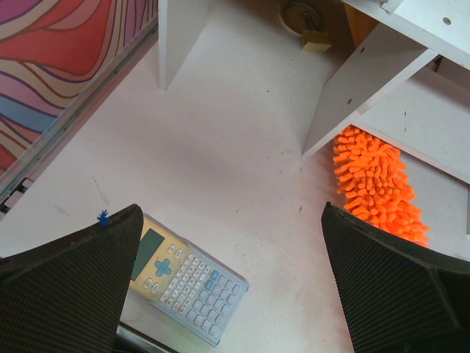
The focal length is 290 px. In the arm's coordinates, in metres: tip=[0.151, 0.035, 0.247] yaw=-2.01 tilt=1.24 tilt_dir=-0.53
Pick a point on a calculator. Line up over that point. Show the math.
Calculator: pixel (177, 276)
Where the gripper would land: (187, 252)
Error right in the image ≈ -0.011 m
Error up in the image ≈ -0.027 m
Image right, in the arm's axes = (cos(yaw), sin(yaw)) = (cos(-2.01), sin(-2.01)) = (-0.425, -0.905)
Image up, in the arm's axes = (-sin(yaw), cos(yaw)) = (0.905, -0.425)
Move = error right · image right + error up · image up = -0.011 · (-0.425, -0.905) + (-0.027) · (0.905, -0.425) = (-0.020, 0.021) m
New position = tip + move = (0.151, 0.035) + (-0.020, 0.021) = (0.131, 0.056) m
Length of the move = √((-0.020)² + 0.021²) = 0.029 m
Lined up before moving (within 0.02 m)? 0.029 ≥ 0.02, so no
